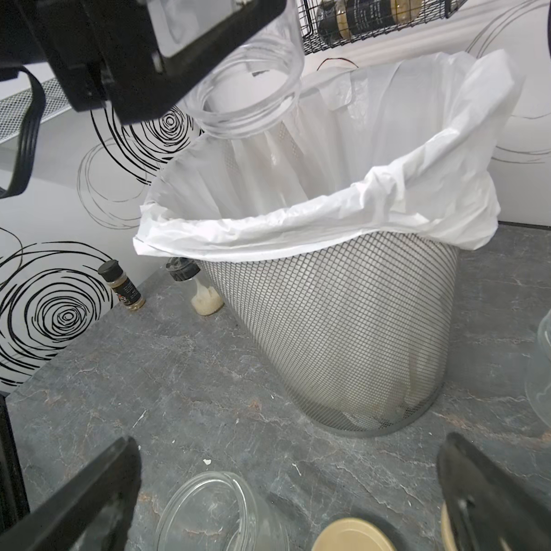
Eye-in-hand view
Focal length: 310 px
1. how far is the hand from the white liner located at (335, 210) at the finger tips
About 9.5 cm
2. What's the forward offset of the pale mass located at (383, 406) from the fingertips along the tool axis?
About 15.4 cm
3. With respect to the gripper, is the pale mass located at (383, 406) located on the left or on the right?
Right
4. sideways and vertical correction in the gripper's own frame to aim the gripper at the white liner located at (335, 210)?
2.0 cm to the right / 4.8 cm up
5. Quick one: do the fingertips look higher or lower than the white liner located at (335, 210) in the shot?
Lower
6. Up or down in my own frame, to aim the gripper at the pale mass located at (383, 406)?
Down
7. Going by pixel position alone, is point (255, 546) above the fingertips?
No
